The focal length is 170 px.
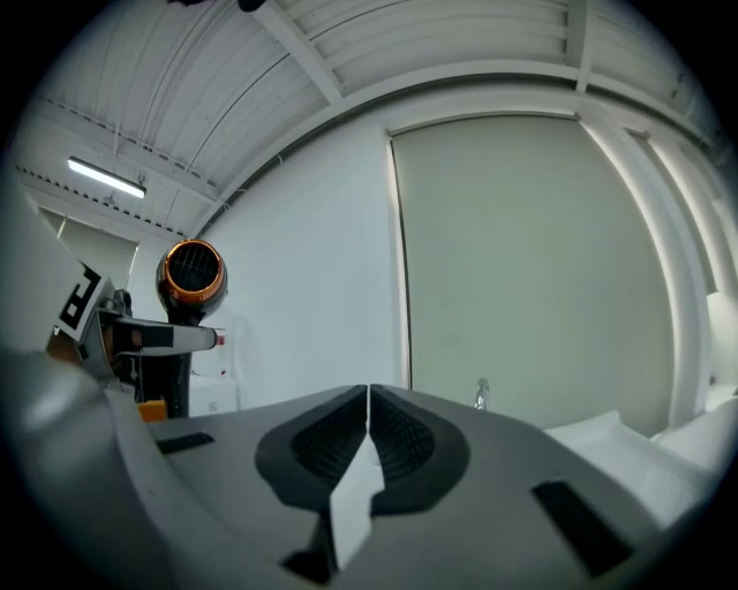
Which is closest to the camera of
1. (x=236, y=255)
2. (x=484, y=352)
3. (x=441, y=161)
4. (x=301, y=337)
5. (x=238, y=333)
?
(x=484, y=352)

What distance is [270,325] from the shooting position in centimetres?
81.5

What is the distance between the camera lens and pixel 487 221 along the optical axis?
641 millimetres

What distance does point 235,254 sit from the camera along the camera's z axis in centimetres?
119.7

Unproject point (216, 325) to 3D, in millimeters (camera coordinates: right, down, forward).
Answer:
(-911, 176, 821)

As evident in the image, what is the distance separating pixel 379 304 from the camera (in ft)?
1.965

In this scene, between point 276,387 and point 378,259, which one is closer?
point 378,259

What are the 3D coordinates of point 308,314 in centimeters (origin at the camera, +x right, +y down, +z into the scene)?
(-26.8, 7.9, 72.3)

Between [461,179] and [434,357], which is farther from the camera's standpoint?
[461,179]

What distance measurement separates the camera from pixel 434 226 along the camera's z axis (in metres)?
0.738

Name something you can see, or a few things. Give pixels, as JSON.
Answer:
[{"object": "dryer", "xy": [190, 272]}]

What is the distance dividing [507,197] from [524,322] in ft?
1.848

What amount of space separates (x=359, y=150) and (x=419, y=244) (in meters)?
0.708

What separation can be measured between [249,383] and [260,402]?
0.138 meters

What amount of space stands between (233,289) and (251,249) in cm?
32.8

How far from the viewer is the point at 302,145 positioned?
1.206 meters

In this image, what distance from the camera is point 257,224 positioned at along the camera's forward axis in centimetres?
113.5

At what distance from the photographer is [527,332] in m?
0.501
